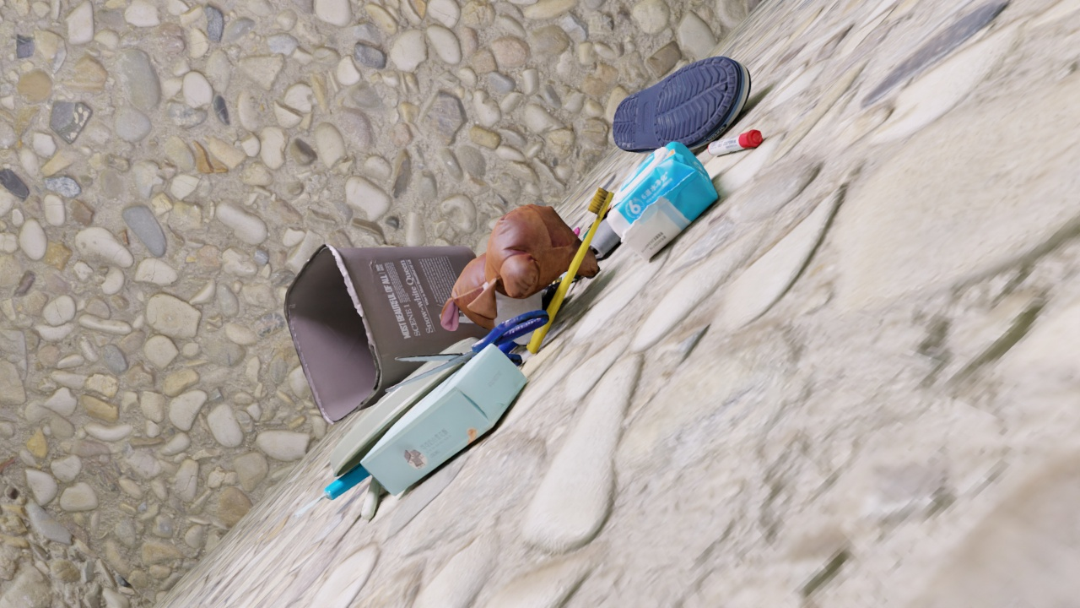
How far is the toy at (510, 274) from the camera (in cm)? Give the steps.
Edges: (444, 328), (593, 252)
Physical size parallel to the image plane: about 18.1 cm
Size in the image = sqrt((593 - 444)^2 + (328 - 252)^2) = 167 px
Focal length: about 770 px
Depth = focal length * physical size / size in the image = 770 * 18.1 / 167 = 83.5 cm
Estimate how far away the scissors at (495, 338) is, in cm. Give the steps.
Edges: (386, 391), (548, 316)
Physical size parallel to the image plane: about 17.0 cm
Size in the image = sqrt((548 - 386)^2 + (391 - 316)^2) = 179 px
Depth = focal length * physical size / size in the image = 770 * 17.0 / 179 = 73.1 cm
